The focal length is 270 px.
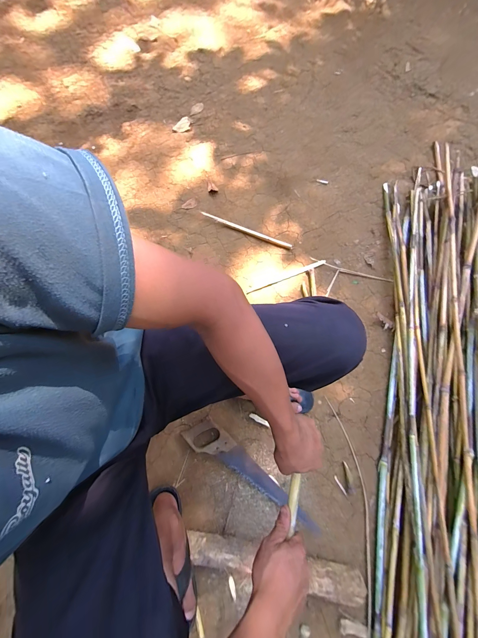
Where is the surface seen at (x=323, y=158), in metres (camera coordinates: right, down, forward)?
(0.362, -0.684, 1.141)

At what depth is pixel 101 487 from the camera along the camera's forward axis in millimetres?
399

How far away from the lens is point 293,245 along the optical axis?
1.00m

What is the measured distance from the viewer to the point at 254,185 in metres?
1.10

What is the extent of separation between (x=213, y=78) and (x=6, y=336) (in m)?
1.64

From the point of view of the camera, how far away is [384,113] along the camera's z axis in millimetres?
1219

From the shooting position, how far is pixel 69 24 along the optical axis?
1417 millimetres

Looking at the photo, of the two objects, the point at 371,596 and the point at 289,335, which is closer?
the point at 289,335

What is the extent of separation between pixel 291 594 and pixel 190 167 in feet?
4.22

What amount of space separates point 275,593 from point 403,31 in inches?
93.94

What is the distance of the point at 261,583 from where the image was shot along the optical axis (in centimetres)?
35.3

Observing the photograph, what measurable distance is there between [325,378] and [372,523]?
59.5 centimetres

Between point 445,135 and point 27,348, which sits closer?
point 27,348

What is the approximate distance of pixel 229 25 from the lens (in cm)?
146.4

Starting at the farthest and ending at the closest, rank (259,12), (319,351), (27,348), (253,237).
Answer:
(259,12) → (253,237) → (319,351) → (27,348)

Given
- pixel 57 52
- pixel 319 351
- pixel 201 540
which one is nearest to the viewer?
pixel 319 351

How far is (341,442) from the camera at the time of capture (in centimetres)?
77.7

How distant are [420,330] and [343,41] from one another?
1615 mm

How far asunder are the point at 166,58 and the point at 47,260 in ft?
5.79

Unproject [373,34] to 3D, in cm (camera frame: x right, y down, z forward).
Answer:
(73.1, -154.0, 144.7)

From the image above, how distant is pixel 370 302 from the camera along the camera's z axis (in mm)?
929

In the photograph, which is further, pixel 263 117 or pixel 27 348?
pixel 263 117

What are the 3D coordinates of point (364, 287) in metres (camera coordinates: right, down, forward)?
(0.443, -0.112, 0.945)
